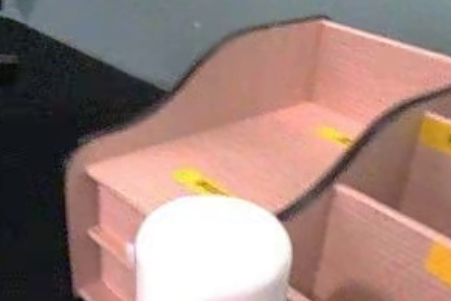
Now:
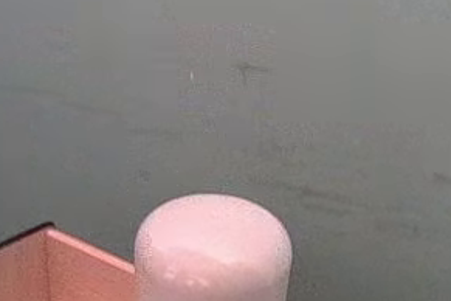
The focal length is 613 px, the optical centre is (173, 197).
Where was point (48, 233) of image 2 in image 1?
[322, 23]
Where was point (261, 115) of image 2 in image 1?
out of view
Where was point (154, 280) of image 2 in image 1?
moved
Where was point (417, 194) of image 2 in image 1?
out of view
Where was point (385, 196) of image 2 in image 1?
out of view
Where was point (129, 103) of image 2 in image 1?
out of view
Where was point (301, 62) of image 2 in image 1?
out of view
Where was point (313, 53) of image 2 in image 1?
out of view
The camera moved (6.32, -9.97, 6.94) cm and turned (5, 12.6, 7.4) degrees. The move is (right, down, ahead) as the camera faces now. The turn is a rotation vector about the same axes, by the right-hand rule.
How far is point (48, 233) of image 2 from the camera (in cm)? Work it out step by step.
Match in image 1: (322, 23)
Lens distortion: small
With the camera's turn undone = (322, 23) rotated by (-5, -12.6, -7.4) degrees = (164, 75)
Disparity in y = 75 - 233 = -158 px
Pixels from centre = 75 - 197 = -122 px
Depth = (focal length * move down - pixels from centre * move ahead) / disparity = (613 * (-9.97) - (-122) * 6.94) / (-158) = (-6111.61 - (-846.68)) / (-158) = -5264.93 / (-158) = 33.3 cm
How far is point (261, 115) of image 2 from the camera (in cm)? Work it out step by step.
Match in image 1: out of view, so can't triangulate
Estimated depth: about 32.4 cm
